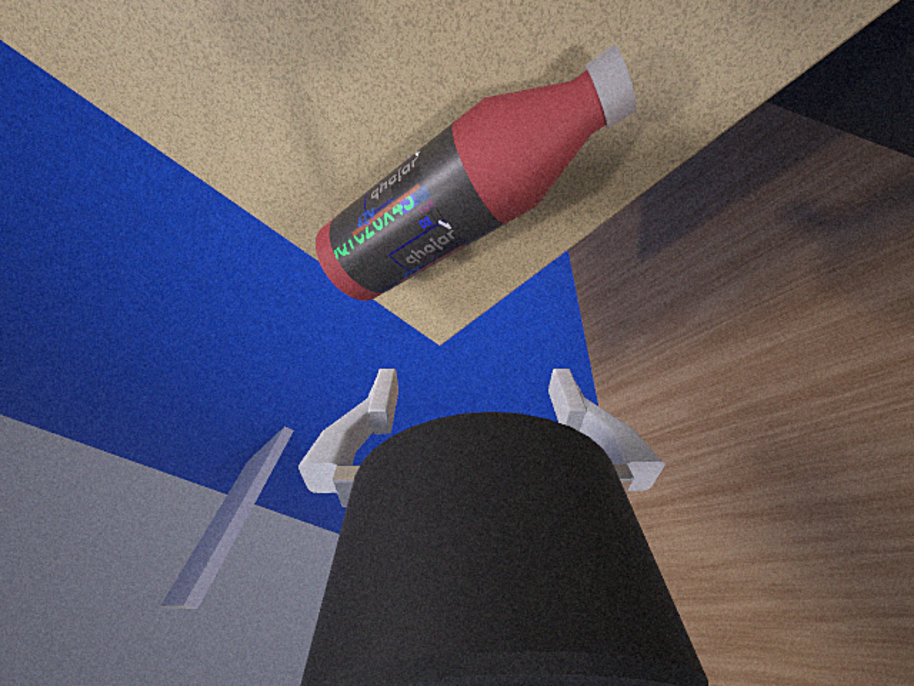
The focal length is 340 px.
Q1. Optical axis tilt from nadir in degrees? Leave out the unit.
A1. 45

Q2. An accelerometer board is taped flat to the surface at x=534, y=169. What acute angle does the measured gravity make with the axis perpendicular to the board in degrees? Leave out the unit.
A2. 28

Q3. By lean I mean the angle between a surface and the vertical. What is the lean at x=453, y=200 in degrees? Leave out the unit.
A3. 82

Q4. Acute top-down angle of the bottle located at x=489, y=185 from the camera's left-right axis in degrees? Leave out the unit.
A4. 35

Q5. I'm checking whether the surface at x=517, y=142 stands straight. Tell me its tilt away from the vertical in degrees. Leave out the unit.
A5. 58

